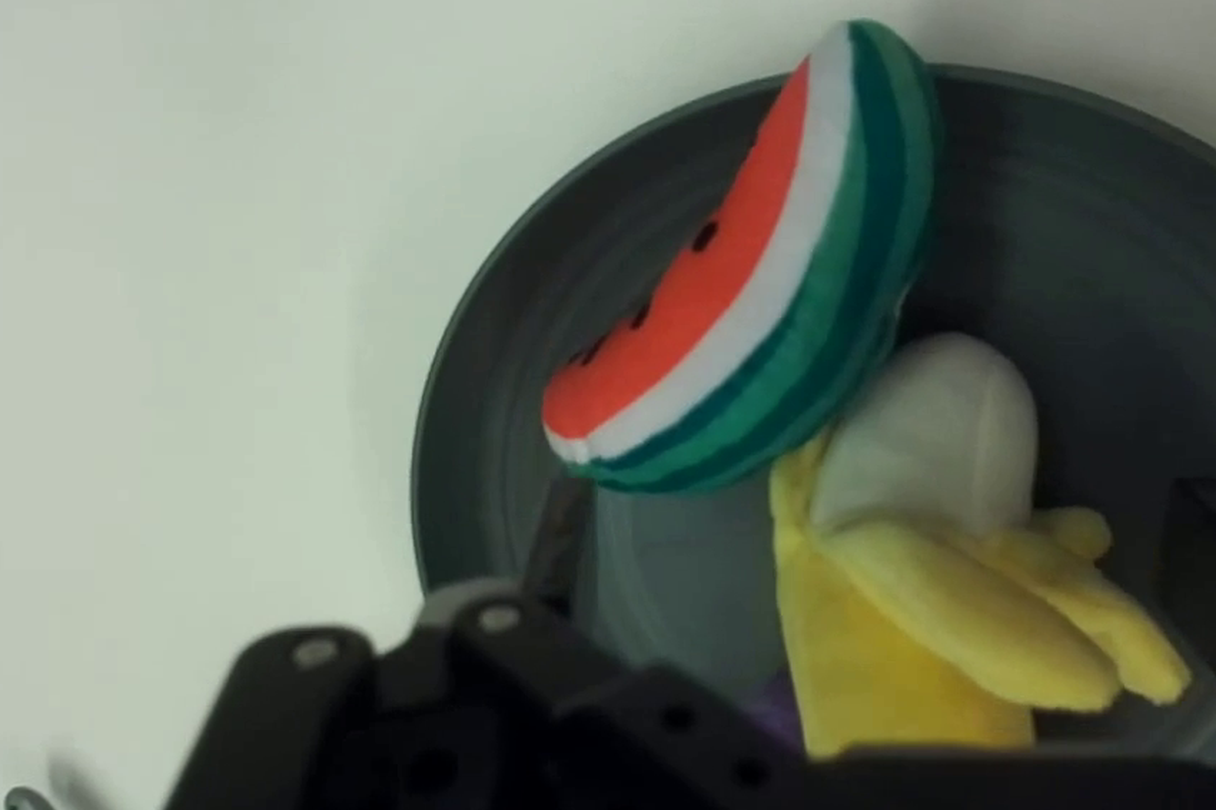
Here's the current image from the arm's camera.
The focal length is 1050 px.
### Next: overall length of the watermelon plushie seen at x=727, y=369. [cm]
~11.2 centimetres.

### gripper aperture needed for the watermelon plushie seen at x=727, y=369? [cm]
~4.7 centimetres.

### What's the camera depth reading for the watermelon plushie seen at x=727, y=369? [cm]
~21.5 centimetres.

